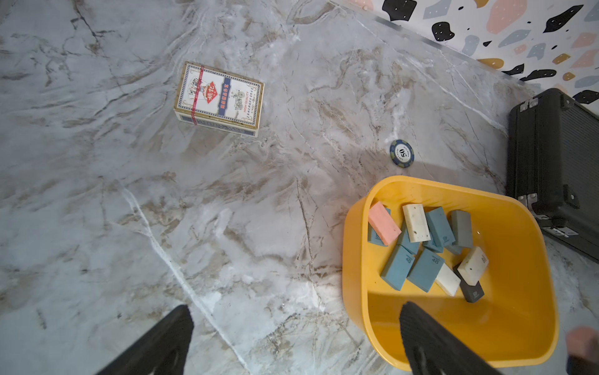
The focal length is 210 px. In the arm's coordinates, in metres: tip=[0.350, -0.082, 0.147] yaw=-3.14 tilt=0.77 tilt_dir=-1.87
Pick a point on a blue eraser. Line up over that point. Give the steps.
Blue eraser: at (427, 267)
Spot straight below the gripper: (261, 280)
Offset right in the picture ≈ 0.198 m
Offset up in the picture ≈ 0.010 m
Picture right, in the arm's axes = (cos(yaw), sin(yaw)) = (cos(-3.14), sin(-3.14)) = (-1.000, -0.002)
Picture up, in the arm's axes = (-sin(yaw), cos(yaw)) = (0.002, -1.000)
Move = offset right · picture right + offset up · picture up = 0.198 · (-1.000, -0.002) + 0.010 · (0.002, -1.000) = (-0.198, -0.010) m
Target = tip + move = (0.350, -0.082) + (-0.198, -0.010) = (0.152, -0.092) m
Distance to move = √((-0.198)² + (-0.010)²) = 0.198 m
Lined up before the move (within 0.02 m)? 0.198 ≥ 0.02, so no
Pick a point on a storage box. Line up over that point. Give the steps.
Storage box: at (219, 98)
Spot straight below the gripper: (261, 280)
Offset right in the picture ≈ -0.057 m
Offset up in the picture ≈ 0.180 m
Picture right, in the arm's axes = (cos(yaw), sin(yaw)) = (cos(-3.14), sin(-3.14)) = (-1.000, -0.002)
Picture up, in the arm's axes = (-sin(yaw), cos(yaw)) = (0.002, -1.000)
Move = offset right · picture right + offset up · picture up = -0.057 · (-1.000, -0.002) + 0.180 · (0.002, -1.000) = (0.057, -0.180) m
Target = tip + move = (0.350, -0.082) + (0.057, -0.180) = (0.407, -0.262) m
Distance to move = √(0.057² + (-0.180)²) = 0.189 m
Lined up before the move (within 0.02 m)? 0.189 ≥ 0.02, so no
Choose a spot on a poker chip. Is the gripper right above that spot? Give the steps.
Poker chip: at (402, 152)
Spot straight below the gripper: (261, 280)
Offset right in the picture ≈ 0.194 m
Offset up in the picture ≈ 0.157 m
Picture right, in the arm's axes = (cos(yaw), sin(yaw)) = (cos(-3.14), sin(-3.14)) = (-1.000, -0.002)
Picture up, in the arm's axes = (-sin(yaw), cos(yaw)) = (0.002, -1.000)
Move = offset right · picture right + offset up · picture up = 0.194 · (-1.000, -0.002) + 0.157 · (0.002, -1.000) = (-0.194, -0.157) m
Target = tip + move = (0.350, -0.082) + (-0.194, -0.157) = (0.156, -0.239) m
Distance to move = √((-0.194)² + (-0.157)²) = 0.250 m
Lined up (within 0.02 m)? 0.250 ≥ 0.02, so no
